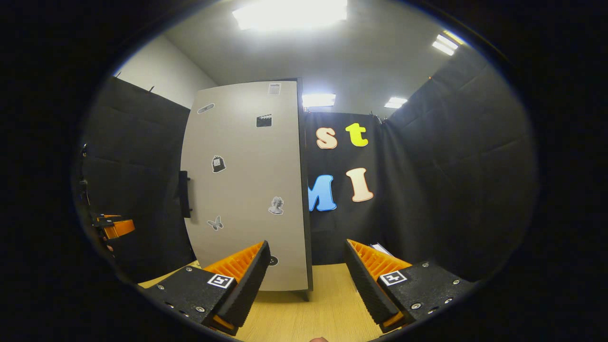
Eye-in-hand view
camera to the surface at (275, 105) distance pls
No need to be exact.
I'd estimate 39 centimeters.

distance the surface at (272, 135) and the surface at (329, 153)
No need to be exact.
~84 centimeters

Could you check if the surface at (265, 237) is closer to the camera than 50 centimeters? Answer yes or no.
Yes

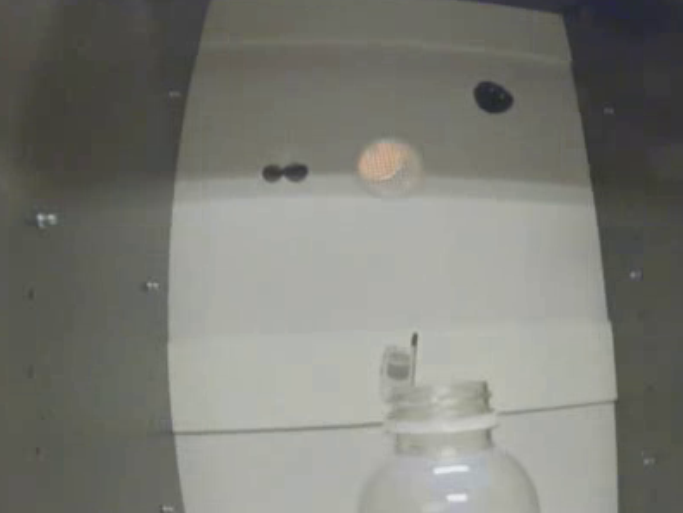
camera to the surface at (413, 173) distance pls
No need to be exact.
I'd estimate 49 centimeters.

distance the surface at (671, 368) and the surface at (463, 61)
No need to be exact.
~39 centimeters

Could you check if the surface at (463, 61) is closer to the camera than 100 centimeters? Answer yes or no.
Yes

